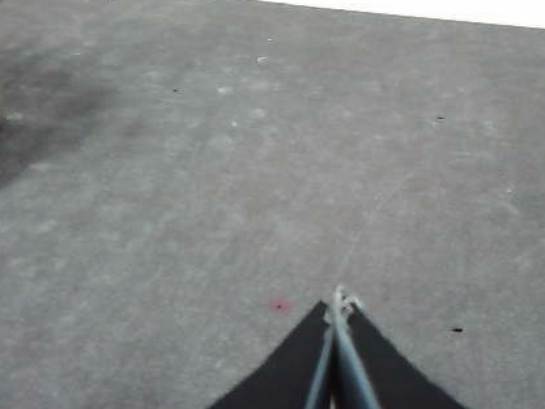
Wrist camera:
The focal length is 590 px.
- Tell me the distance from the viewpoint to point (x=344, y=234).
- 13.5 inches
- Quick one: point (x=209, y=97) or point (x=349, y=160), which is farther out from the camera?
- point (x=209, y=97)
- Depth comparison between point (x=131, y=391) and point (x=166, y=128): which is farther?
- point (x=166, y=128)
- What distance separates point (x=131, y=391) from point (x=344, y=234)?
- 5.7 inches
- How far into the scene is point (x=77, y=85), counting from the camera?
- 19.9 inches
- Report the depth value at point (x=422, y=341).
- 10.8 inches
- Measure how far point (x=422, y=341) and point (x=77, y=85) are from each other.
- 14.3 inches
